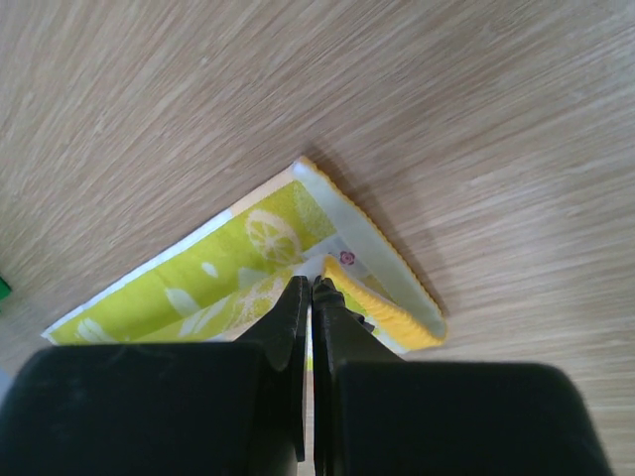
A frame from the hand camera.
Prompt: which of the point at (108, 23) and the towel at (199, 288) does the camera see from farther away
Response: the towel at (199, 288)

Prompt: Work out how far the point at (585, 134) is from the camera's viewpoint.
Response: 0.140 meters

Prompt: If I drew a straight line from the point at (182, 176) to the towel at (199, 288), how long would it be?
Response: 0.092 meters

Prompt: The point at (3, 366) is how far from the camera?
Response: 0.654 meters

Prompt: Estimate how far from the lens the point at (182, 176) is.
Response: 0.237 meters

